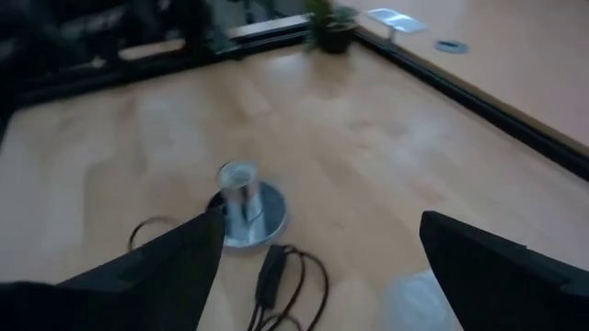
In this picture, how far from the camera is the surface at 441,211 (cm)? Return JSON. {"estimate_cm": 35.6}
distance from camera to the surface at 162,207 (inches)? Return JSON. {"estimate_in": 14.9}
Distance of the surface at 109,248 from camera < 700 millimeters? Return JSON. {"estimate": true}
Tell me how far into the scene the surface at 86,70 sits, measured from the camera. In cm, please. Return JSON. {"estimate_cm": 61.4}
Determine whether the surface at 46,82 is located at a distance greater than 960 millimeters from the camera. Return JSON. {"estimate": false}
